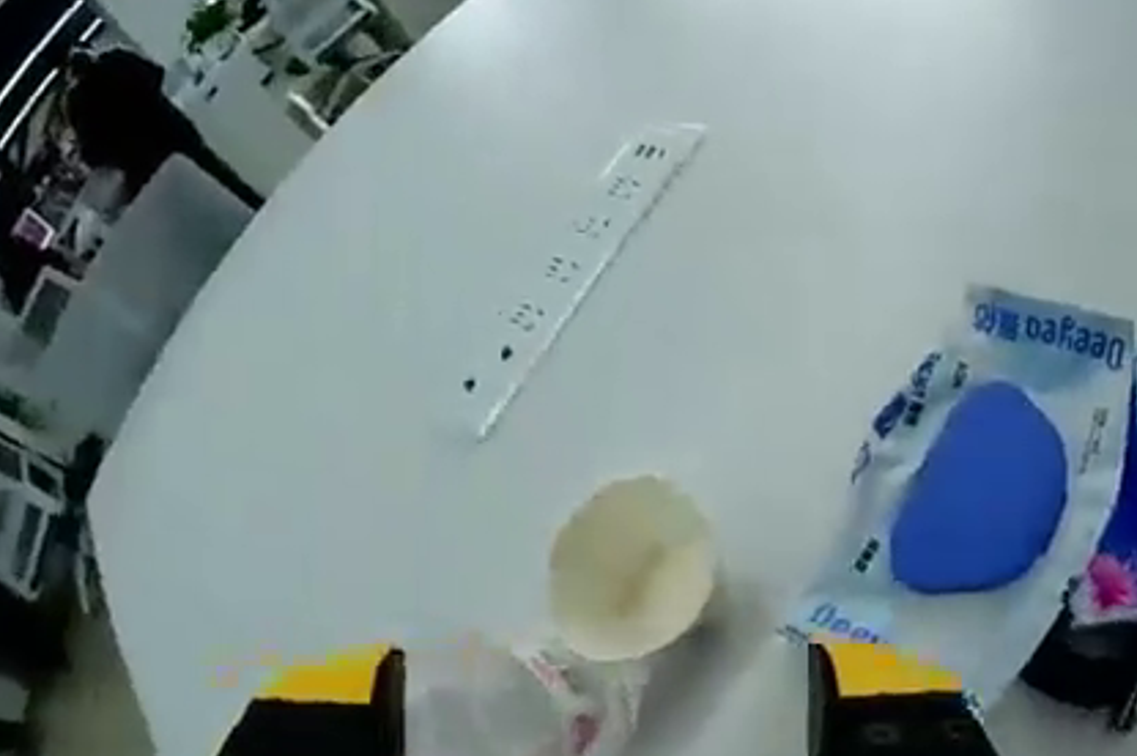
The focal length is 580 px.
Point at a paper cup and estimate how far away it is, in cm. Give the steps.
Position in the image: (634, 560)
Endpoints: (632, 480), (632, 656)
Size in the image = 656 - 480 = 176 px
True size: about 6.8 cm
Distance from the camera = focal length * true size / size in the image = 580 * 6.8 / 176 = 22.4 cm
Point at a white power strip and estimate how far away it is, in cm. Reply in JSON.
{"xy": [524, 321], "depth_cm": 39.8}
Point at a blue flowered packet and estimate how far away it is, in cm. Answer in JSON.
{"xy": [1067, 354], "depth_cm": 21.8}
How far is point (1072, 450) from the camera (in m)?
0.20
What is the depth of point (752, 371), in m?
0.32
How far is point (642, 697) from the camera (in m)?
0.26
